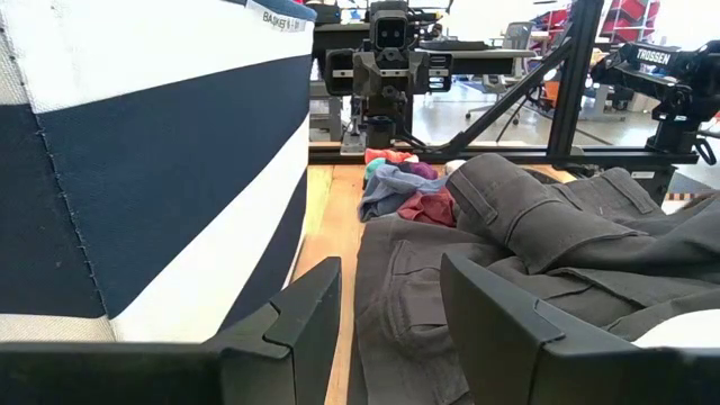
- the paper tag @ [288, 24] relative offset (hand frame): left: 6.5 cm, up: 9.0 cm, forward: 19.7 cm
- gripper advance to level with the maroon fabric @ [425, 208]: 28.0 cm
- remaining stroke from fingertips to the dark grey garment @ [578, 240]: 14.6 cm
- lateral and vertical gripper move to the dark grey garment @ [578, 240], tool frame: right: 14.8 cm, down: 6.0 cm
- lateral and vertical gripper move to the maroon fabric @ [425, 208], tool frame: right: 5.7 cm, down: 8.4 cm
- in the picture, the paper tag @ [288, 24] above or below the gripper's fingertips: above
